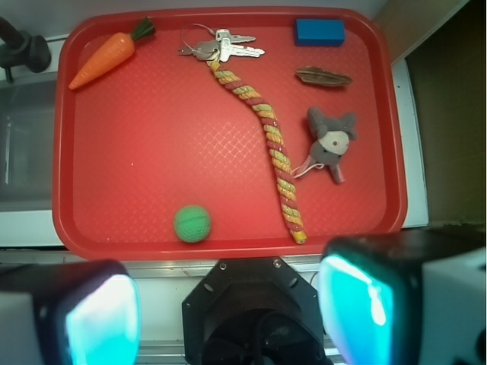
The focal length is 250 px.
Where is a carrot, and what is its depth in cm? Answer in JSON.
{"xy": [103, 58], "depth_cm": 27.8}
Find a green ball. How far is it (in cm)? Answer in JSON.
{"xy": [191, 223], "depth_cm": 24.4}
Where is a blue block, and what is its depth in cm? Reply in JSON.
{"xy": [319, 31], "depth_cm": 29.1}
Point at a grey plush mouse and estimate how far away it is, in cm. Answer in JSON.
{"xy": [332, 141], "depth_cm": 25.6}
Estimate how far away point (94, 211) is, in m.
0.28
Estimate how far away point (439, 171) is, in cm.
27.4
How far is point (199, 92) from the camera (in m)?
0.29
